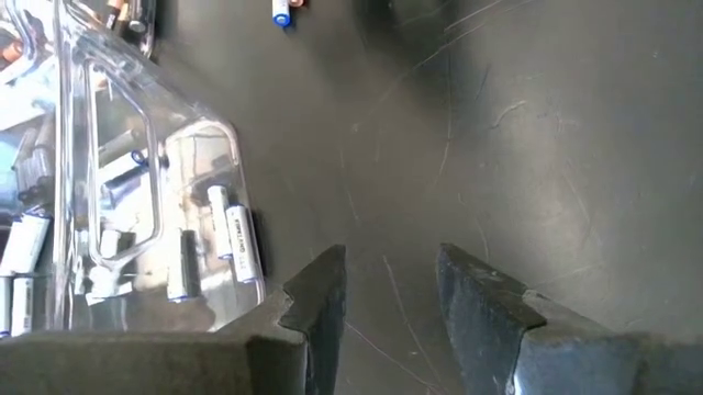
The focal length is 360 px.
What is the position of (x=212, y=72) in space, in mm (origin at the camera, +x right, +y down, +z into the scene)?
(-103, -92, 259)

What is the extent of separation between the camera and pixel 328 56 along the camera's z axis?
221mm

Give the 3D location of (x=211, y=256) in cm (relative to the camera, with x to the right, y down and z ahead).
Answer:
(-8.7, 3.5, 21.8)

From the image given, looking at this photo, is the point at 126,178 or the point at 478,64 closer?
the point at 478,64

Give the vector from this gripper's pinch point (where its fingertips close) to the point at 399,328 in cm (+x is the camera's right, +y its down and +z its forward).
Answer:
(1.1, 4.3, 5.9)

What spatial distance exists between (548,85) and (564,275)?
3.47 inches

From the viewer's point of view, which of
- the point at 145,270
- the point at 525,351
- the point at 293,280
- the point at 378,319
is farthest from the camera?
the point at 145,270

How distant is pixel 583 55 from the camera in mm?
164

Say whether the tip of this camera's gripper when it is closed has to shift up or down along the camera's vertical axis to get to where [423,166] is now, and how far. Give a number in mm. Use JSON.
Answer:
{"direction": "up", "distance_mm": 35}

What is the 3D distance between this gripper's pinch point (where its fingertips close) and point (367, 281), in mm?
74

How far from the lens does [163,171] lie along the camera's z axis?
250 mm

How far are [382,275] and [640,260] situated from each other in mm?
106

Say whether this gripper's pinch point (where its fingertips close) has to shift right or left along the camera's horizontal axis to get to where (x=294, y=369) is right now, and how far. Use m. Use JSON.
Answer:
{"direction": "left", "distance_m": 0.019}

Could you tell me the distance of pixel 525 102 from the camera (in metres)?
0.17

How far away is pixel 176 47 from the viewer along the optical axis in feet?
0.93

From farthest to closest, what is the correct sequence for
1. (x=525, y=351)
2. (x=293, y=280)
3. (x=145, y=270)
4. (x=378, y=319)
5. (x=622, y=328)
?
(x=145, y=270)
(x=378, y=319)
(x=622, y=328)
(x=293, y=280)
(x=525, y=351)

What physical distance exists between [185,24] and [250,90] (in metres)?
0.10

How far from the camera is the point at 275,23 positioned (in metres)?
0.24

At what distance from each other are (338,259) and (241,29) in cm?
22.9

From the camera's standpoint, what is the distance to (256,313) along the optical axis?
2.56 inches

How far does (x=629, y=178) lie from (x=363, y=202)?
0.12 meters

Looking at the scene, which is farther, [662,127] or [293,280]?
[662,127]

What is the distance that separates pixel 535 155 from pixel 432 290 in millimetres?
78

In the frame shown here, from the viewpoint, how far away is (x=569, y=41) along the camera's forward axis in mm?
168

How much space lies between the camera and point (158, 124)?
0.861ft

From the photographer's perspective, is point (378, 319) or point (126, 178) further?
point (126, 178)

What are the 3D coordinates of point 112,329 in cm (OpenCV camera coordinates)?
(-16.2, 8.8, 23.8)
